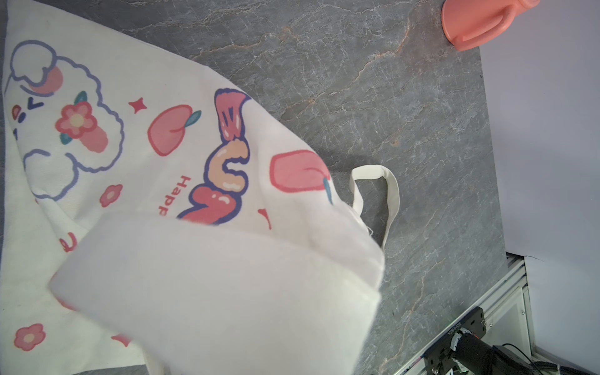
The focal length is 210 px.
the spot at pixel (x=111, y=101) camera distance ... 22.5 cm
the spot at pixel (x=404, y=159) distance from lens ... 40.9 cm
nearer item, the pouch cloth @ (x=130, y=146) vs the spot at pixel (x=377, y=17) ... the pouch cloth @ (x=130, y=146)
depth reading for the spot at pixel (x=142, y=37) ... 24.5 cm
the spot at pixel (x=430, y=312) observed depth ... 45.1 cm
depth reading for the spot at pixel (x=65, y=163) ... 20.9 cm
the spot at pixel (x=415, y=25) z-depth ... 41.1 cm
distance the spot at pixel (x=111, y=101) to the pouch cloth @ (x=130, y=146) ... 4.8 cm
